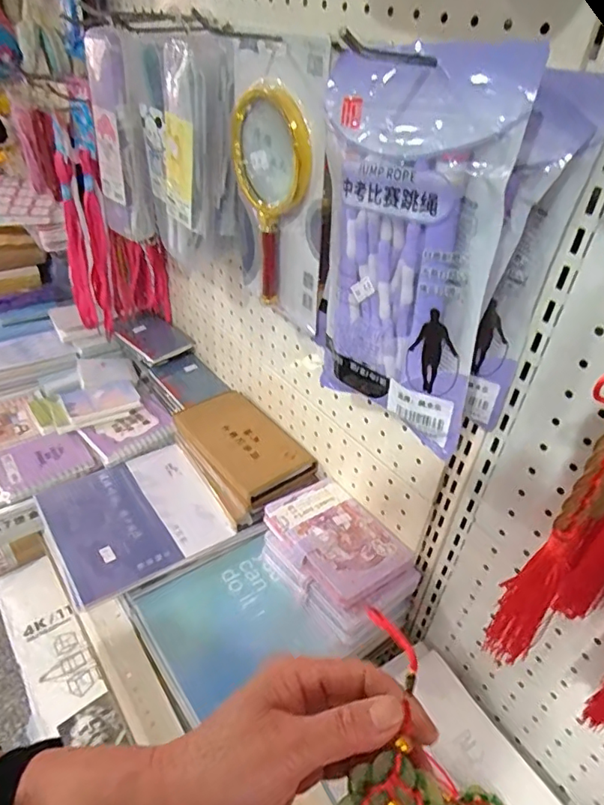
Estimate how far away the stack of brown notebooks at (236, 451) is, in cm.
69.4
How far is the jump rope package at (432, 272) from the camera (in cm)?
34.8
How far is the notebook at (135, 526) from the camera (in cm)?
65.5
